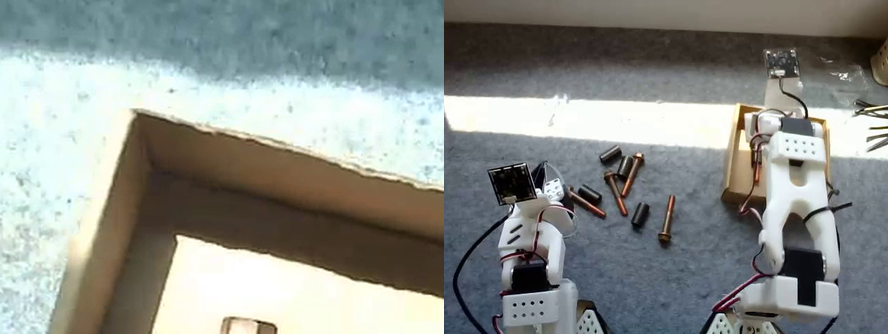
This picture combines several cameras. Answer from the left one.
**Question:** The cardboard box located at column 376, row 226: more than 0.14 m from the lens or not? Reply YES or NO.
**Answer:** YES

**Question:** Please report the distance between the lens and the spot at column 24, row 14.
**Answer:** 22 cm

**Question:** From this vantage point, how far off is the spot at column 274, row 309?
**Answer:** 20 cm

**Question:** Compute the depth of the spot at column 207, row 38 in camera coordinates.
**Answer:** 22 cm

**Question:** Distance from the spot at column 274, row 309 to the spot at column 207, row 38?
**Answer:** 9 cm

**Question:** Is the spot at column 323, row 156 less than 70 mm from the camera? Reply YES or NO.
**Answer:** NO

